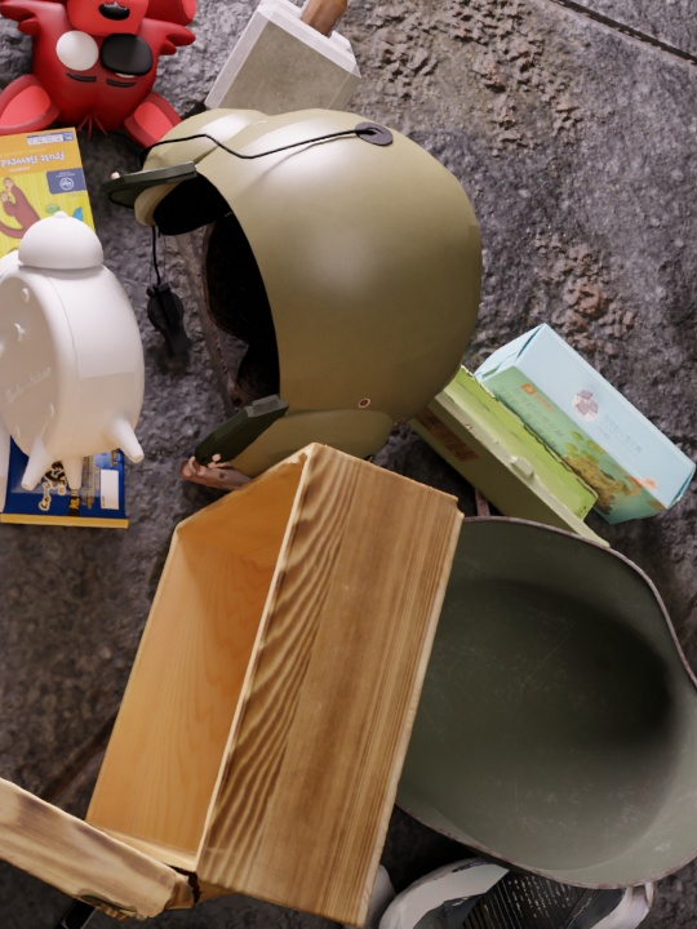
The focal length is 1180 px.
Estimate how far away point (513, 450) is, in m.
0.864
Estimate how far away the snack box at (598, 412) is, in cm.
94.5
